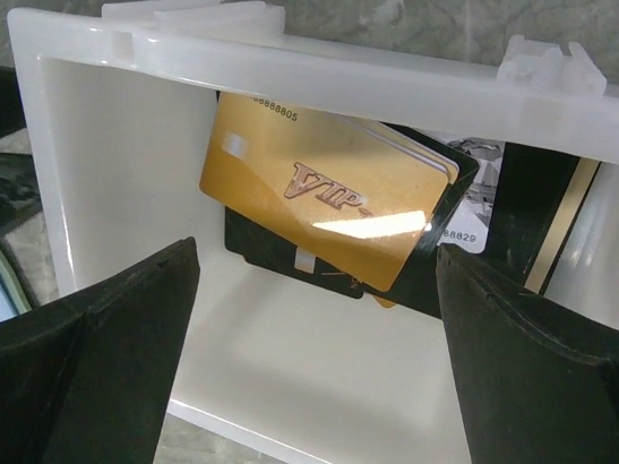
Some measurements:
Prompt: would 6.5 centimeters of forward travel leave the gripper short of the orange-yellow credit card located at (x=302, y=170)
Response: no

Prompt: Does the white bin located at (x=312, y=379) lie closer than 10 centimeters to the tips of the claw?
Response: yes

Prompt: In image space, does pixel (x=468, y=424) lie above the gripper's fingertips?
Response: no

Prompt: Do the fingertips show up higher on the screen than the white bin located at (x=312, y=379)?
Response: yes

